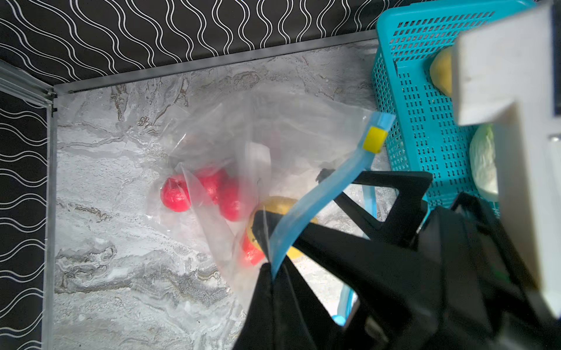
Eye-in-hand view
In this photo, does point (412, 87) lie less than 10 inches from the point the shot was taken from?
No
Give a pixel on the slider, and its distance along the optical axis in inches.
(374, 140), 4.6 inches
